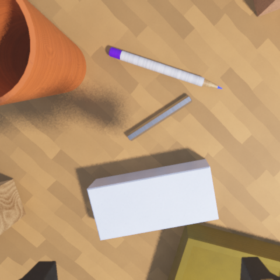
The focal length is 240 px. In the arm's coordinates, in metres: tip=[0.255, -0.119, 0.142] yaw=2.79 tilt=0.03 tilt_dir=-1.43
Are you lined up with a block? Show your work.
Block: pixel (153, 199)
Spot straight below the gripper: (160, 191)
Gap right in the image ≈ -0.007 m
Gap up in the image ≈ -0.009 m
Image right, in the arm's axes = (cos(yaw), sin(yaw)) = (cos(2.79), sin(2.79)) = (-0.939, 0.344)
Image up, in the arm's axes = (-sin(yaw), cos(yaw)) = (-0.344, -0.939)
Move = gap right × image right + gap up × image up = -0.007 × (-0.939, 0.344) + (-0.009) × (-0.344, -0.939) = (0.010, 0.006) m
New position = tip + move = (0.255, -0.119) + (0.010, 0.006) = (0.265, -0.113) m
Length of the move = √(0.010² + 0.006²) = 0.012 m
Lined up (within 0.02 m)? 0.012 < 0.02, so yes
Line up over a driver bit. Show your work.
Driver bit: pixel (159, 118)
Spot straight below the gripper: (160, 191)
Gap right in the image ≈ -0.002 m
Gap up in the image ≈ 0.069 m
Image right, in the arm's axes = (cos(yaw), sin(yaw)) = (cos(2.79), sin(2.79)) = (-0.939, 0.344)
Image up, in the arm's axes = (-sin(yaw), cos(yaw)) = (-0.344, -0.939)
Move = gap right × image right + gap up × image up = -0.002 × (-0.939, 0.344) + 0.069 × (-0.344, -0.939) = (-0.022, -0.065) m
New position = tip + move = (0.255, -0.119) + (-0.022, -0.065) = (0.233, -0.184) m
Length of the move = √((-0.022)² + (-0.065)²) = 0.069 m
Lined up to begin with (within 0.02 m)? 0.069 ≥ 0.02, so no
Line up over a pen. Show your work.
Pen: pixel (160, 68)
Spot straight below the gripper: (160, 191)
Gap right in the image ≈ 0.001 m
Gap up in the image ≈ 0.117 m
Image right, in the arm's axes = (cos(yaw), sin(yaw)) = (cos(2.79), sin(2.79)) = (-0.939, 0.344)
Image up, in the arm's axes = (-sin(yaw), cos(yaw)) = (-0.344, -0.939)
Move = gap right × image right + gap up × image up = 0.001 × (-0.939, 0.344) + 0.117 × (-0.344, -0.939) = (-0.041, -0.110) m
New position = tip + move = (0.255, -0.119) + (-0.041, -0.110) = (0.214, -0.229) m
Length of the move = √((-0.041)² + (-0.110)²) = 0.117 m
Lined up to begin with (within 0.02 m)? 0.117 ≥ 0.02, so no
